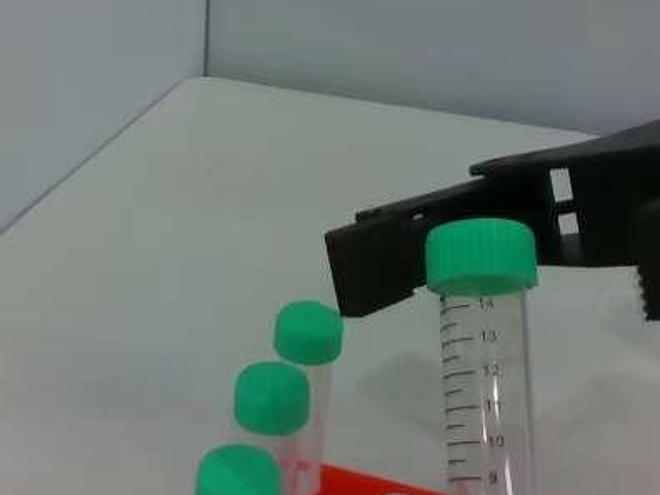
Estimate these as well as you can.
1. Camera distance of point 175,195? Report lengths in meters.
~0.623 m
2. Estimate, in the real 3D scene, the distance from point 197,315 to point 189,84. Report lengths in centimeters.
~33.3 cm
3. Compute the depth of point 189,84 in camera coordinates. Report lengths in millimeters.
~796 mm
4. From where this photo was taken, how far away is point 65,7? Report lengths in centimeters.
~57.5 cm
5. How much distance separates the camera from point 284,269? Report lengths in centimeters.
~55.9 cm
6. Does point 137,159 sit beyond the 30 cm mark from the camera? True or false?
True
